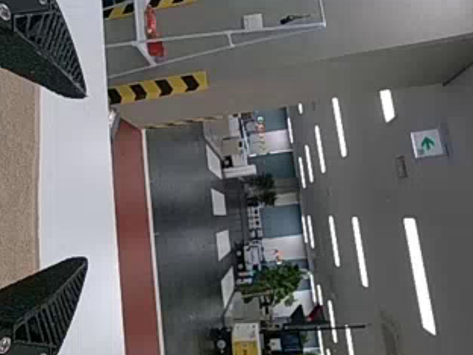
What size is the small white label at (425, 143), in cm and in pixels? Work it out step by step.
Real size ~ 24.7 cm
Edge pixels: (412, 145), (442, 141)
Apparent size = sqrt((442 - 412)**2 + (145 - 141)**2) = 30 px
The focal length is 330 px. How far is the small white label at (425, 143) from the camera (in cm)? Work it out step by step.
Depth = focal length * real size / apparent size = 330 * 24.7 / 30 = 271.7 cm
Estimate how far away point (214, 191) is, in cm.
736.5
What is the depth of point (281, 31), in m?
2.19
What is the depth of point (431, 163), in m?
3.14
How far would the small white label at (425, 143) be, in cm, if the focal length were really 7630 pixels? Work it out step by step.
Depth = focal length * real size / apparent size = 7630 * 24.7 / 30 = 6282.0 cm
